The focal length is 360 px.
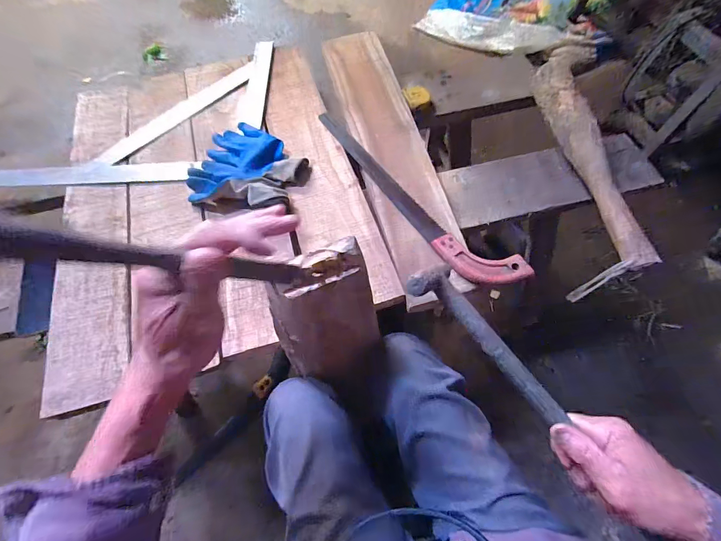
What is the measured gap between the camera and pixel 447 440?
0.479m

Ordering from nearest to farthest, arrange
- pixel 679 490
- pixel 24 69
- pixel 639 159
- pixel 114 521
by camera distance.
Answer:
1. pixel 114 521
2. pixel 679 490
3. pixel 639 159
4. pixel 24 69

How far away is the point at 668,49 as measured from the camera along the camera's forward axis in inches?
47.73

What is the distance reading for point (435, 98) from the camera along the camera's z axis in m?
0.792

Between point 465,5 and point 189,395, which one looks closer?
point 189,395

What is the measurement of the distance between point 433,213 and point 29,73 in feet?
6.457

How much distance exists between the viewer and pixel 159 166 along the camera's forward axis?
68.3cm

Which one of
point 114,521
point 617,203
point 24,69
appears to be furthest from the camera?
point 24,69

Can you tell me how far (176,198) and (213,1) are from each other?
177.2 cm

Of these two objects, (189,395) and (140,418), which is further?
(189,395)

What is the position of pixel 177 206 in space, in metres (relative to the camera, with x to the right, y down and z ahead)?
(-0.331, -0.116, 0.643)

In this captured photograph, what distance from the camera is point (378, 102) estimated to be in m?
0.733

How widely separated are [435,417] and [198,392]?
743mm

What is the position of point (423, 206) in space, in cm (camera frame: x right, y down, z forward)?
(11.0, -11.1, 62.3)

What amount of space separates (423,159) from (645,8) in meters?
1.565

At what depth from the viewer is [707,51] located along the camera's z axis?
3.498 ft

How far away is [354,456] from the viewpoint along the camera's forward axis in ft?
1.591

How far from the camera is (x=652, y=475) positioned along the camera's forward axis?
30.7cm

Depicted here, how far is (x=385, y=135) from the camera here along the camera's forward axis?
0.697 meters

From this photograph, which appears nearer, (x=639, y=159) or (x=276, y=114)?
(x=276, y=114)

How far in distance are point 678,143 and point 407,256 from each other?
113.8cm

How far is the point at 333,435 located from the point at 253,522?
0.556m

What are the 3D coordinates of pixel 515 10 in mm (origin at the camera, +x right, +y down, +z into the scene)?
(705, -1184, 1625)
